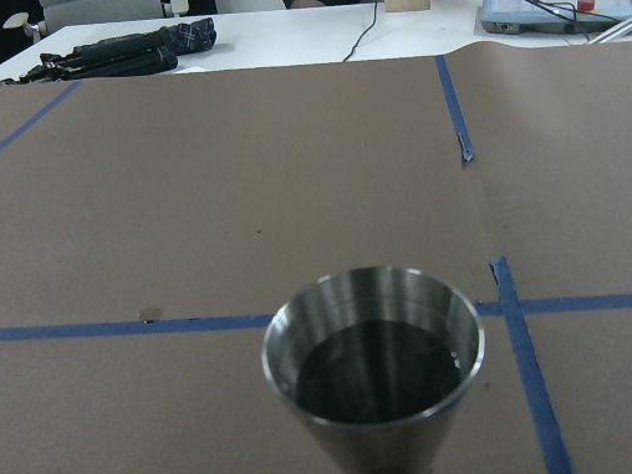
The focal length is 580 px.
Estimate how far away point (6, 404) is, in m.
0.27
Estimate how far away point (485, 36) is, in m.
1.00
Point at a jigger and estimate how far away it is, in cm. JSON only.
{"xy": [373, 351], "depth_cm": 14.9}
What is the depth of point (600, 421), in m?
0.24
